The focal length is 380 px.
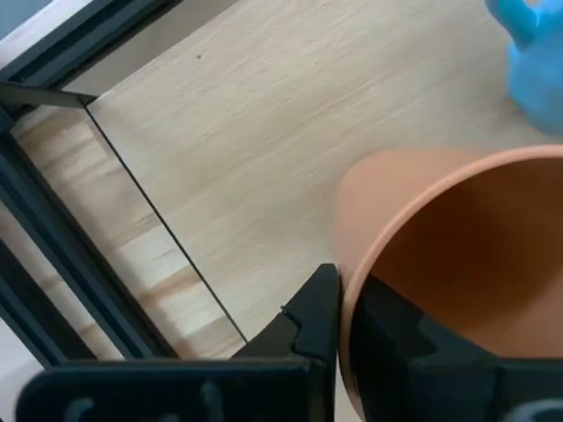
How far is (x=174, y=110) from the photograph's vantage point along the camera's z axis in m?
0.216

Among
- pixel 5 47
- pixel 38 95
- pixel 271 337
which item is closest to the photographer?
pixel 271 337

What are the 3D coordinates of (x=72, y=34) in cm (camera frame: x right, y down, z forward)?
(-12.4, -10.5, 23.5)

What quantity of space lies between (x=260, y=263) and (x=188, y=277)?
0.228 ft

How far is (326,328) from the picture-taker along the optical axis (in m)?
0.068

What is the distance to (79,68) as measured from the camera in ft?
0.788

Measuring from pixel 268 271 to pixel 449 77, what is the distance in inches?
5.78

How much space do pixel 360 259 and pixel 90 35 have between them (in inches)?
9.20

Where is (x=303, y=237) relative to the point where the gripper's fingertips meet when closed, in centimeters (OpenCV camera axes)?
(-0.4, -0.5, 11.0)

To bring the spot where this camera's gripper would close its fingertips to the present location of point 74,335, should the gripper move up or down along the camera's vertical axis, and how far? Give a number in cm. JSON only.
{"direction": "down", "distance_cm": 6.8}

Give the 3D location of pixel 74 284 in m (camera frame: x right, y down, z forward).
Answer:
(-0.137, 0.049, 0.260)

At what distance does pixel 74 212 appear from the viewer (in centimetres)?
26.3

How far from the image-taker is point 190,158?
8.64 inches

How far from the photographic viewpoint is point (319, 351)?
6.0cm

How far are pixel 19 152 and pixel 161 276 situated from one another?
0.393 ft

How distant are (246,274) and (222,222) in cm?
3.4

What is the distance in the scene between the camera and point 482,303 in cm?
13.7

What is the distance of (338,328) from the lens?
3.03 inches

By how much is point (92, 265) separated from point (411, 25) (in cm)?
24.5

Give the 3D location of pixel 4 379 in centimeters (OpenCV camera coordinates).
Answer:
(-20.1, 12.3, 28.6)

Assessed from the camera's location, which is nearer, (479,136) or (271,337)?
(271,337)

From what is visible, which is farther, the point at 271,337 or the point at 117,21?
the point at 117,21

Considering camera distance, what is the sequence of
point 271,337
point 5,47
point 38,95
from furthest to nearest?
point 5,47 > point 38,95 > point 271,337

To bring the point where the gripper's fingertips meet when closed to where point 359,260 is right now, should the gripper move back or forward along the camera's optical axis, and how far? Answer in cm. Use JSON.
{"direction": "back", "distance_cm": 2.9}

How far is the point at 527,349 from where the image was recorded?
115 millimetres

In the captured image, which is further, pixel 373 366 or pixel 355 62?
pixel 355 62

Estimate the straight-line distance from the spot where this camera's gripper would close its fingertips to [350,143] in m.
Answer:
0.118
